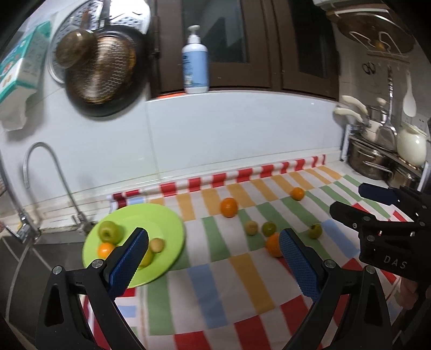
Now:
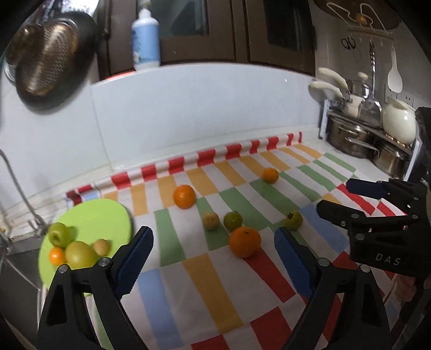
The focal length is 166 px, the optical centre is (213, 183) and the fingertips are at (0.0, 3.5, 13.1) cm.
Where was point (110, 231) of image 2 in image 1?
[161, 232]
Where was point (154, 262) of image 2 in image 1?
[205, 258]
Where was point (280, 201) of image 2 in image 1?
[305, 215]
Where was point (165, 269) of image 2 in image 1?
[215, 263]
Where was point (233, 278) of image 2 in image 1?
[268, 272]
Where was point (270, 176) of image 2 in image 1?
[297, 194]
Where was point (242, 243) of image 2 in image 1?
[277, 245]
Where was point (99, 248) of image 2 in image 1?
[155, 246]
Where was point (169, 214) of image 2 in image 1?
[215, 221]
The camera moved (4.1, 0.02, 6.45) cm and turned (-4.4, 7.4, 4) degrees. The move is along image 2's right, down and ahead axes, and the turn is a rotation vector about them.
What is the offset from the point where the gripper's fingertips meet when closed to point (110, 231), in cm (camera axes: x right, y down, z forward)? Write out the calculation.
In image 1: (161, 232)
Lens distortion: too large to triangulate
Depth by eye: about 23.5 cm
Right of the camera: about -17.7 cm
Down from the camera: about 8.2 cm
From the fingertips = (right, down, depth) - fingertips = (-17.7, 8.2, 23.5) - (0.0, 3.5, 13.1) = (-17.7, 4.7, 10.4) cm
Would closing now pinch that exact spot? no
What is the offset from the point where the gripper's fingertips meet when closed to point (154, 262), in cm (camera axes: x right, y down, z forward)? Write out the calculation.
In image 1: (205, 258)
Lens distortion: too large to triangulate
Depth by eye: about 20.0 cm
Right of the camera: about -8.2 cm
Down from the camera: about 10.9 cm
From the fingertips = (right, down, depth) - fingertips = (-8.2, 10.9, 20.0) - (0.0, 3.5, 13.1) = (-8.2, 7.4, 6.9) cm
Would closing now pinch that exact spot? no
